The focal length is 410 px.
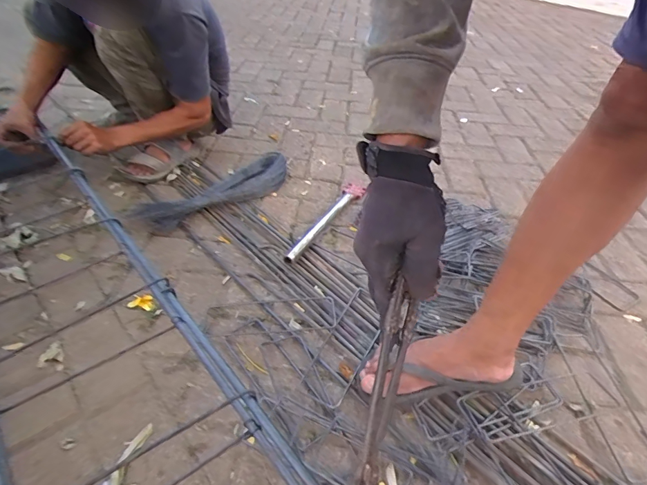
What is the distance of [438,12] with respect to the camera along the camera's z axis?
0.336m

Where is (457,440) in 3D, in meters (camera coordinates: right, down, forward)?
(0.192, 0.284, 0.584)

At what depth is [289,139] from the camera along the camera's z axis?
1281mm

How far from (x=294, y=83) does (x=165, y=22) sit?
3.376 feet

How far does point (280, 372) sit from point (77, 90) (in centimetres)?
110.7

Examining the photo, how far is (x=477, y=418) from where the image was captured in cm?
60.9

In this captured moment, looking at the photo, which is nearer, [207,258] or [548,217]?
[548,217]

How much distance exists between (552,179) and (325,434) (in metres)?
0.459

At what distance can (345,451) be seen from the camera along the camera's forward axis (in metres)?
0.583

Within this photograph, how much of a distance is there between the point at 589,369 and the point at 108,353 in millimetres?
815

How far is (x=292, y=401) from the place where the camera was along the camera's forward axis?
2.065 ft

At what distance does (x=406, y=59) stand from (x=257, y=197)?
2.375 feet

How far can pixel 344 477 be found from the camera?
554mm

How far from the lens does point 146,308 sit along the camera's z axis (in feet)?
2.396

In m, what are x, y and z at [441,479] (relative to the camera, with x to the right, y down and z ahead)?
(0.161, 0.324, 0.556)

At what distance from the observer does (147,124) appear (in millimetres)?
851

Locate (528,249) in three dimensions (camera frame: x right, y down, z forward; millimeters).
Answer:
(271, 9, 539)

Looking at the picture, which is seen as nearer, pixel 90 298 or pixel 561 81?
pixel 90 298

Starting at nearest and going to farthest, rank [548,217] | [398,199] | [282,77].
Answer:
[398,199]
[548,217]
[282,77]

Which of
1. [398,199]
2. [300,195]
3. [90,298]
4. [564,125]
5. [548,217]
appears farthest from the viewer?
[564,125]

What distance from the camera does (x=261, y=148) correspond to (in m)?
1.223

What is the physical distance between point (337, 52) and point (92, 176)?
1.533m

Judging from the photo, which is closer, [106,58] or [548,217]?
[548,217]
